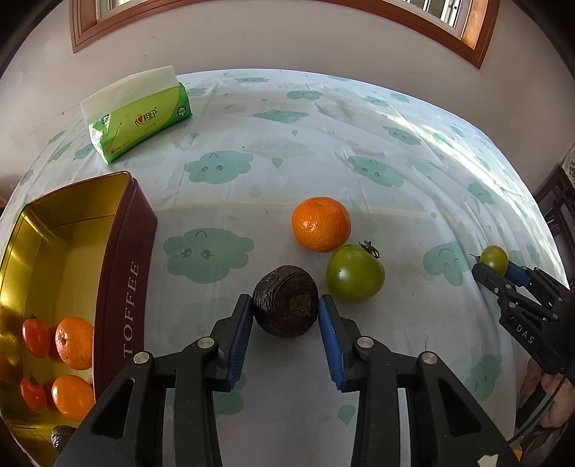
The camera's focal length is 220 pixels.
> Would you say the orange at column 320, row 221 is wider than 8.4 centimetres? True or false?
False.
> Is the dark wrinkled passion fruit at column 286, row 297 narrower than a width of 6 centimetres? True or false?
True.
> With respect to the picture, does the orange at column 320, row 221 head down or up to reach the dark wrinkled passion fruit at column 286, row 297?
Down.
